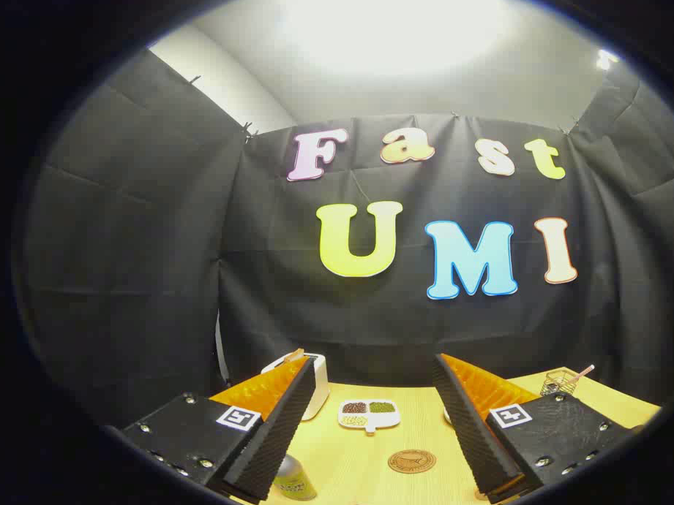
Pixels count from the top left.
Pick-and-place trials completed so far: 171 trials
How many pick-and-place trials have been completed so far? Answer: So far, 171 trials have been completed.
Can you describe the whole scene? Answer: A two-fingered gripper with orange and black jaws reaches over a light wooden table holding a divided dish, a round brown coaster and a few other items. Behind the table hangs a black cloth backdrop with large colourful letters on it. A bright light shines from the ceiling above.
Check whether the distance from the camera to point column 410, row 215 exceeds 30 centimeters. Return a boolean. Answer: true
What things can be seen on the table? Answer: A divided dish, round coaster, can, wire basket, white appliance
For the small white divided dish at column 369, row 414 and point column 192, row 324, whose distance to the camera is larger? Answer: point column 192, row 324
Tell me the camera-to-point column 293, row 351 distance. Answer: 78.1 centimeters
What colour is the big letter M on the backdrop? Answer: Blue
